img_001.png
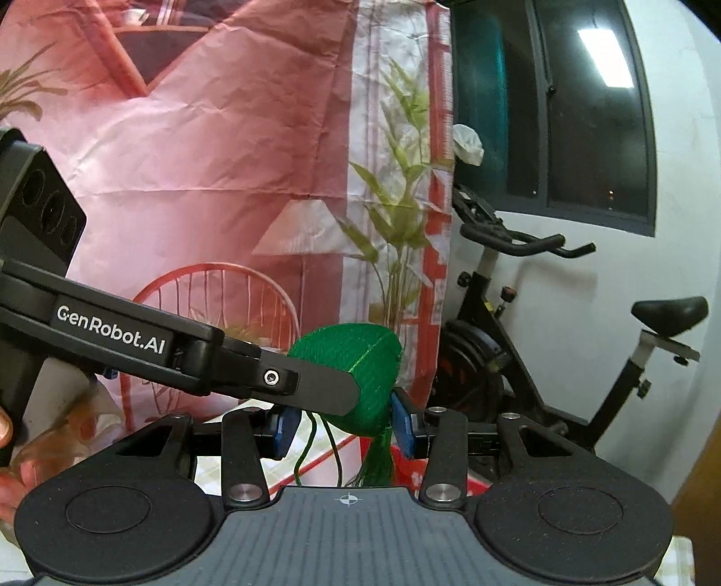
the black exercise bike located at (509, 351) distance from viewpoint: 996 mm
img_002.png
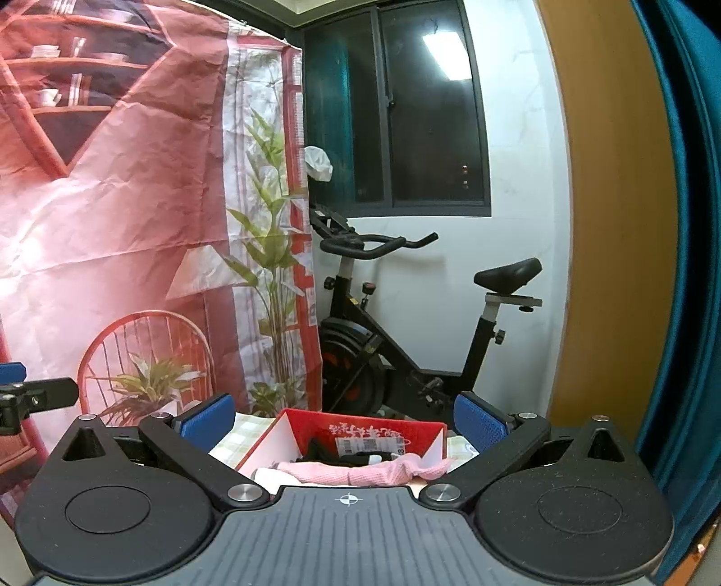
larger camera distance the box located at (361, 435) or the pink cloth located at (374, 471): The box
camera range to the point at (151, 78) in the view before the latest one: 427 mm
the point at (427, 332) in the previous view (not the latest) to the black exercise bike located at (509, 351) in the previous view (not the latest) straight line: 283 mm
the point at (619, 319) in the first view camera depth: 877 mm
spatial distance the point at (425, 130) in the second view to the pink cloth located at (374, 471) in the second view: 1500 mm
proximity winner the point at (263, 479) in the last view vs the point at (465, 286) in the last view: The point at (263, 479) in the last view
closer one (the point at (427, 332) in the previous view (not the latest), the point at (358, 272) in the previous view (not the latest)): The point at (358, 272) in the previous view (not the latest)
